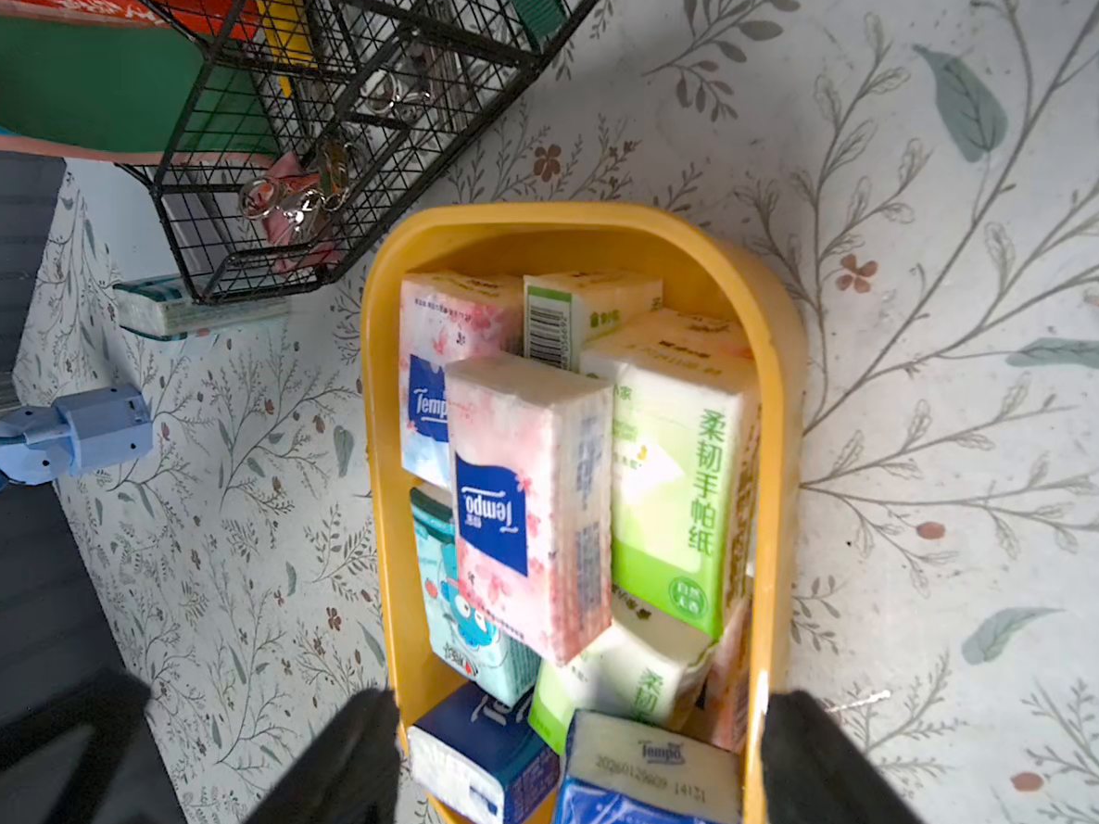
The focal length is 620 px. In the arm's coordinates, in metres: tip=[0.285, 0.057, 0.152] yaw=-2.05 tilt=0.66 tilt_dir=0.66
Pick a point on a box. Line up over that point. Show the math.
Box: at (648, 816)
Where the gripper would land: (772, 523)
Offset right in the image ≈ -0.025 m
Offset up in the image ≈ -0.085 m
Image right, in the arm's axes = (cos(yaw), sin(yaw)) = (cos(-2.05), sin(-2.05)) = (-0.461, -0.887)
Image up, in the arm's axes = (-sin(yaw), cos(yaw)) = (0.887, -0.461)
Move = offset right · image right + offset up · image up = -0.025 · (-0.461, -0.887) + (-0.085) · (0.887, -0.461) = (-0.064, 0.061) m
New position = tip + move = (0.285, 0.057) + (-0.064, 0.061) = (0.221, 0.118) m
Length of the move = √((-0.064)² + 0.061²) = 0.088 m
Already lined up (within 0.02 m)? 0.088 ≥ 0.02, so no
